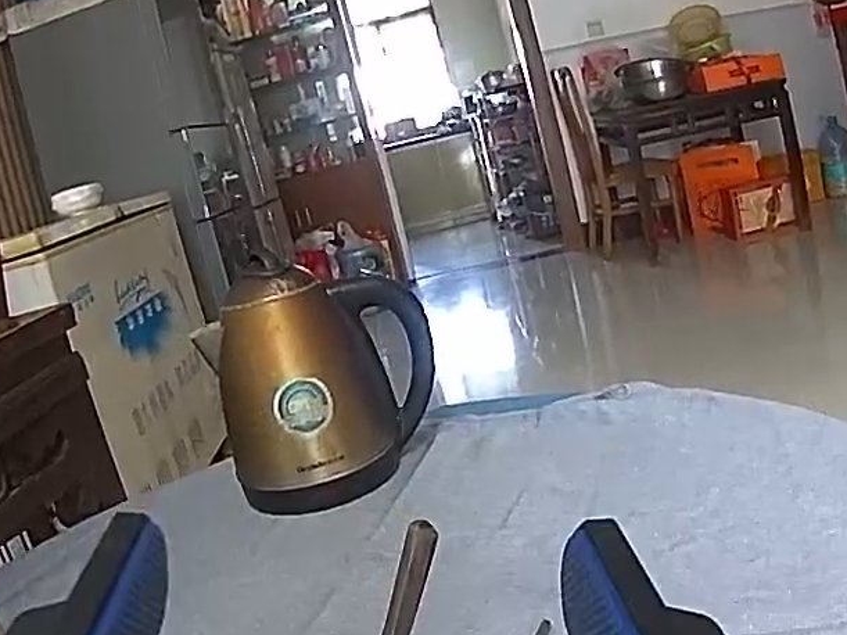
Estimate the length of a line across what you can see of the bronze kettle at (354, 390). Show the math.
Real size: about 20.8 cm
Edges: (221, 390), (431, 390)
Size in pixels = 431 - 221 = 210 px
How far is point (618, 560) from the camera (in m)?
0.099
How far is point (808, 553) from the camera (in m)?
0.484
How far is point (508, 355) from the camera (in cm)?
310.9
